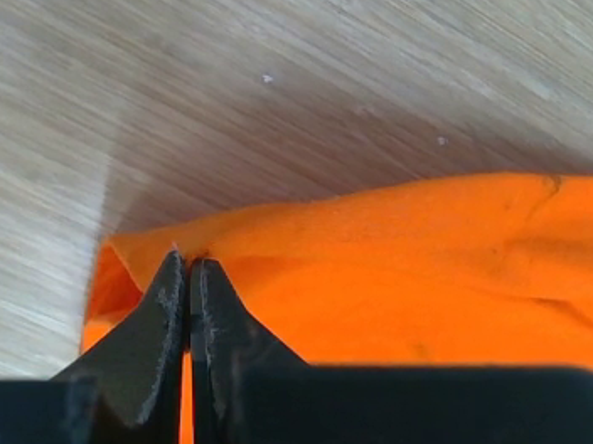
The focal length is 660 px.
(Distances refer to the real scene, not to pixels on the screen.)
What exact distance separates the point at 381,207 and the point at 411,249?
0.076 feet

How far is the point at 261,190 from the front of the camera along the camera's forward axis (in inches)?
10.87

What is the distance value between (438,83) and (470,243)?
69 mm

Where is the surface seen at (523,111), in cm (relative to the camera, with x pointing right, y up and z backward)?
(9.6, 4.8, -29.5)

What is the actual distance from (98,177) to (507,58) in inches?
6.91

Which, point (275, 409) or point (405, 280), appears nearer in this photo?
point (275, 409)

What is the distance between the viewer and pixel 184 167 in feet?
0.865

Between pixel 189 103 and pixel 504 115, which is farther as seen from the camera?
pixel 504 115

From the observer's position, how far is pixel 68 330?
0.902ft

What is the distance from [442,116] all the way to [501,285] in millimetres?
80

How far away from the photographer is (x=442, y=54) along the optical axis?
0.276 m

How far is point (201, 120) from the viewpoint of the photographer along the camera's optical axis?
0.259m

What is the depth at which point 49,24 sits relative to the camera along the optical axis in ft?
0.759

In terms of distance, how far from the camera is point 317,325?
0.989 feet

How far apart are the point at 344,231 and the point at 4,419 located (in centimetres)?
24.9

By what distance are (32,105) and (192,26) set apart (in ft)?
0.223

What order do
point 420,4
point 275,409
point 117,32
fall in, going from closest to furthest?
point 275,409 < point 117,32 < point 420,4

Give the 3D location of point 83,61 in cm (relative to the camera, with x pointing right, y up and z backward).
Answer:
(-8.0, 6.1, -23.9)

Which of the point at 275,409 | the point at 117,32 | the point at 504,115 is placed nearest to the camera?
the point at 275,409

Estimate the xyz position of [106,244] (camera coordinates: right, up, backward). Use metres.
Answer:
(-0.078, -0.009, -0.265)

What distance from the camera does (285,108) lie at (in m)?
0.267

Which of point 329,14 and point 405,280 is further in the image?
point 405,280

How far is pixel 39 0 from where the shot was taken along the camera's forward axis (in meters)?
0.228
